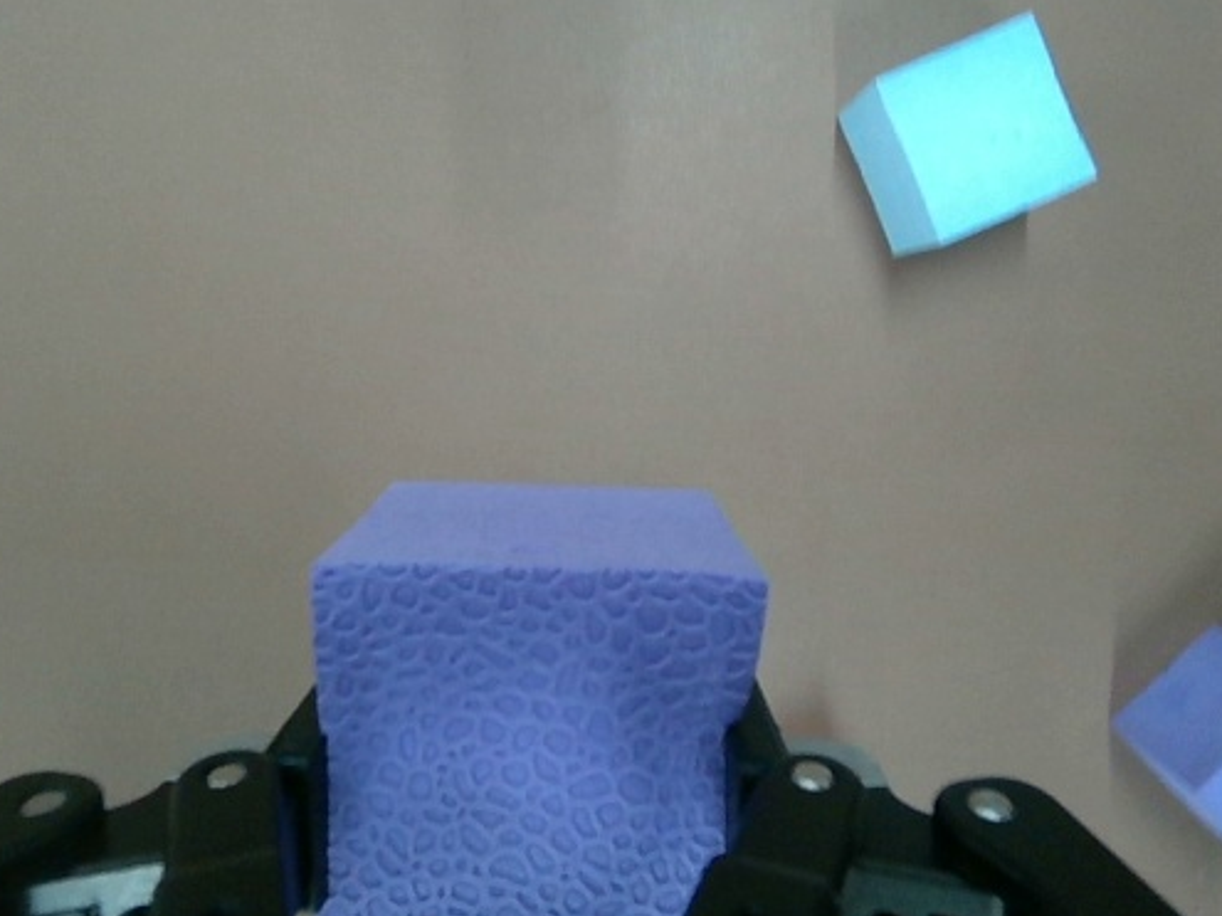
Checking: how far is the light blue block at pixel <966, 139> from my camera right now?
It's roughly 327 millimeters from the lens.
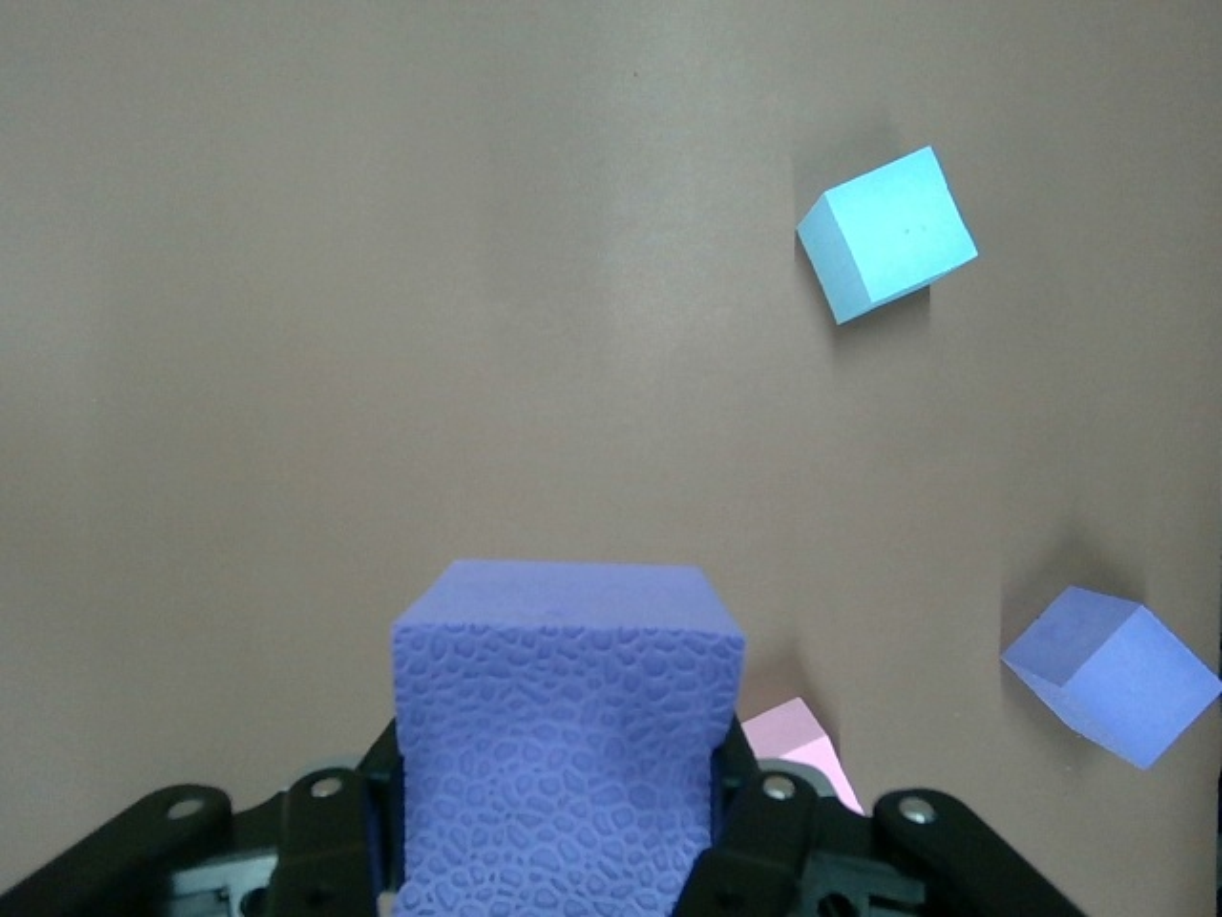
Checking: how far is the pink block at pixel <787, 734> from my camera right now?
It's roughly 388 millimeters from the lens.
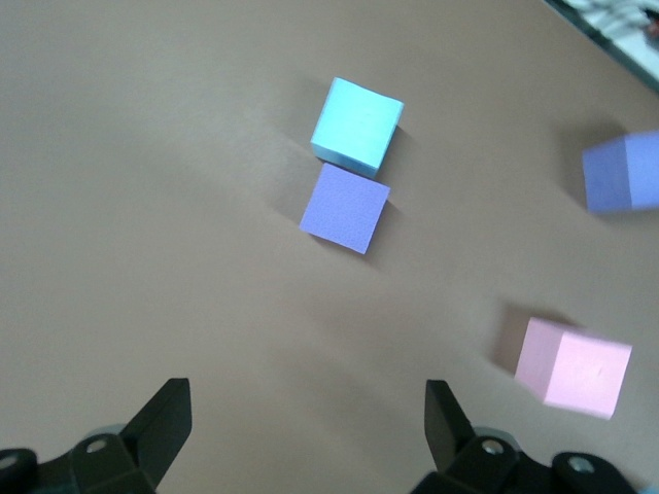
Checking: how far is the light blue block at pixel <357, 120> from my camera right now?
It's roughly 335 millimeters from the lens.
